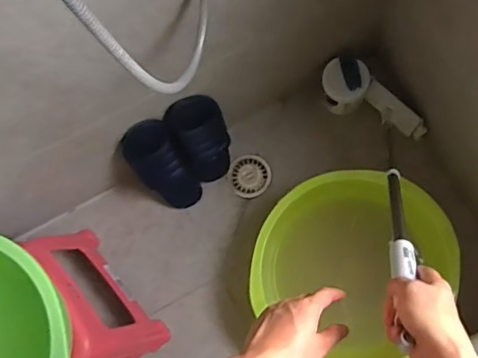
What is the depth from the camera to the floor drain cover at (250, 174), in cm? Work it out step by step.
Opposite edges: (250, 154), (250, 200)
Real size parallel to the image plane ≈ 12.3 cm
Size in the image = 200 - 154 = 46 px
Focal length ≈ 500 px
Depth = focal length * real size / size in the image = 500 * 12.3 / 46 = 133.7 cm
